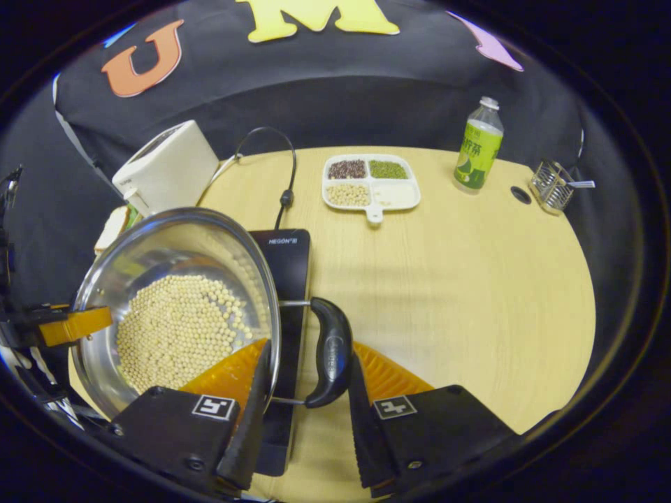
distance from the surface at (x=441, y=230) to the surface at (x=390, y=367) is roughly 27 cm
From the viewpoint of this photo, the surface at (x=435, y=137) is 52 cm away.
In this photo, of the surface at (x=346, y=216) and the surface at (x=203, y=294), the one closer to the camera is the surface at (x=203, y=294).
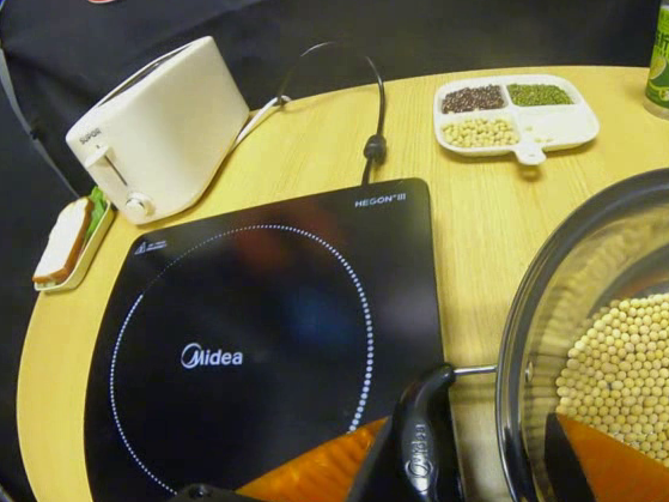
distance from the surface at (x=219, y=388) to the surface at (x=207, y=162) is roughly 32 cm
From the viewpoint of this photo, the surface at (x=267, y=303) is 23 cm away.
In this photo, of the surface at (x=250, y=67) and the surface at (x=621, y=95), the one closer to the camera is the surface at (x=621, y=95).
